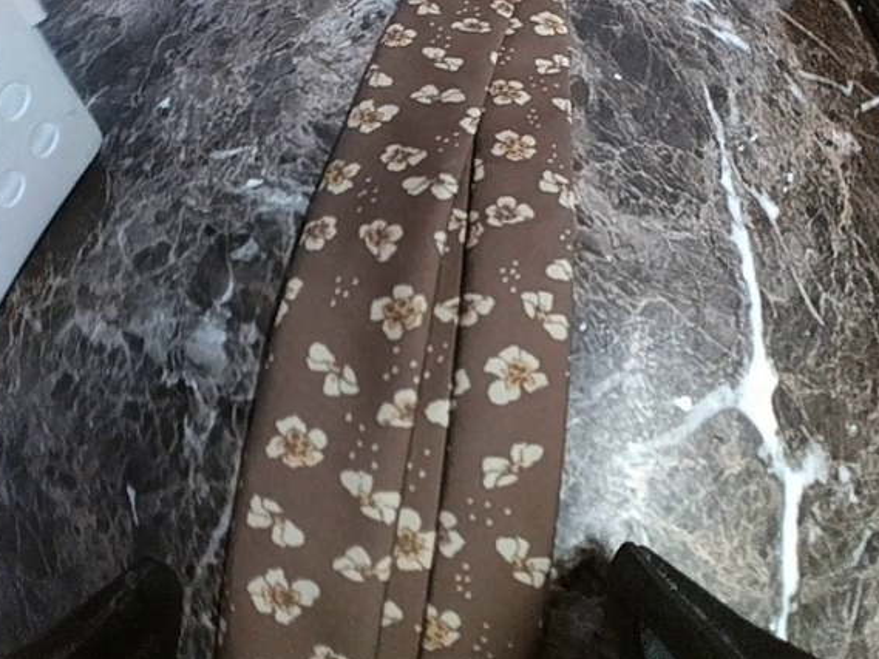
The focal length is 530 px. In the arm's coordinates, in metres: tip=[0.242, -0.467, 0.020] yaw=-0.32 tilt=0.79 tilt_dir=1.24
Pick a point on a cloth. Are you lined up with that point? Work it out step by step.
Cloth: at (399, 500)
Where the gripper would land, going straight down: (396, 589)
Gap right in the image: about 0.002 m
Gap up in the image: about 0.017 m
Image right, in the arm's axes = (cos(yaw), sin(yaw)) = (cos(-0.32), sin(-0.32)) = (0.949, -0.315)
Image up, in the arm's axes = (-sin(yaw), cos(yaw)) = (0.315, 0.949)
Move = gap right * image right + gap up * image up = 0.002 * (0.949, -0.315) + 0.017 * (0.315, 0.949) = (0.007, 0.016) m
Goal = tip + move = (0.242, -0.467) + (0.007, 0.016) = (0.249, -0.451) m
Length of the move = sqrt(0.007^2 + 0.016^2) = 0.017 m
Lined up (within 0.02 m)? 0.017 < 0.02, so yes
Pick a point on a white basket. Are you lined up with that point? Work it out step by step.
White basket: at (0, 136)
Where the gripper would land, going straight down: (396, 589)
Gap right in the image: about -0.086 m
Gap up in the image: about 0.086 m
Image right, in the arm's axes = (cos(yaw), sin(yaw)) = (cos(-0.32), sin(-0.32)) = (0.949, -0.315)
Image up, in the arm's axes = (-sin(yaw), cos(yaw)) = (0.315, 0.949)
Move = gap right * image right + gap up * image up = -0.086 * (0.949, -0.315) + 0.086 * (0.315, 0.949) = (-0.055, 0.109) m
Goal = tip + move = (0.242, -0.467) + (-0.055, 0.109) = (0.187, -0.358) m
Length of the move = sqrt((-0.055)^2 + 0.109^2) = 0.122 m
Lined up (within 0.02 m)? 0.122 >= 0.02, so no
